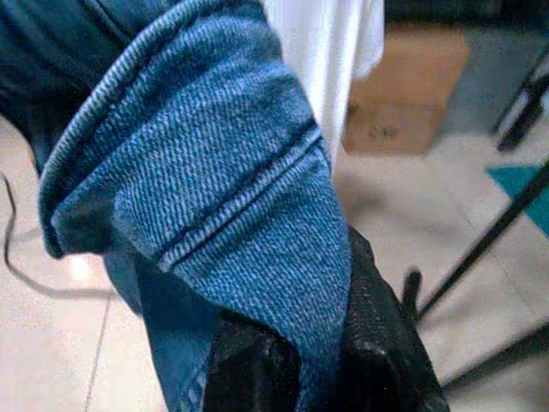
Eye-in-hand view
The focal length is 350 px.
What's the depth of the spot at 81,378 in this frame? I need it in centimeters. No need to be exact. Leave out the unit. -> 75
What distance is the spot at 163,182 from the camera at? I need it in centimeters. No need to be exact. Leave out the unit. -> 7
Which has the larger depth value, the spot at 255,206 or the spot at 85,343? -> spot at 85,343
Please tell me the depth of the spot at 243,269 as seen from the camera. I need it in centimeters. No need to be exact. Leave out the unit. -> 6
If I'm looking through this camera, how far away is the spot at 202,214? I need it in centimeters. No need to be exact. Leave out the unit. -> 7
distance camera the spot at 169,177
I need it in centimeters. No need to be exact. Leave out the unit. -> 7
